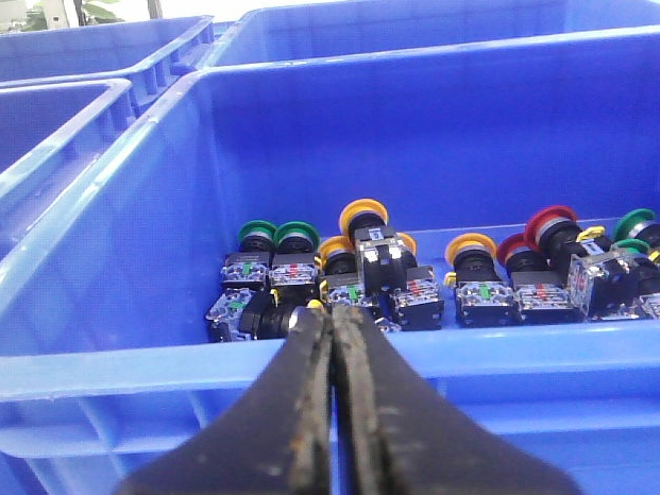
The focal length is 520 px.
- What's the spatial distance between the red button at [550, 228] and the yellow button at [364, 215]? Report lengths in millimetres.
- about 132mm
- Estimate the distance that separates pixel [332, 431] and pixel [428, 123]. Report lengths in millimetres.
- about 322mm
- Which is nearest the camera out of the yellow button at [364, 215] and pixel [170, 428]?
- pixel [170, 428]
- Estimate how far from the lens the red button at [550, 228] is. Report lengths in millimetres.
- about 368mm
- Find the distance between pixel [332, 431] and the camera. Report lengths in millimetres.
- about 132mm
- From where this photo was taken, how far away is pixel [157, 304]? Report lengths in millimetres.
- about 284mm
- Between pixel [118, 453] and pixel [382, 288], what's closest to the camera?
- pixel [118, 453]
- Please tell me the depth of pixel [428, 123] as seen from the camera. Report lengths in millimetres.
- about 411mm
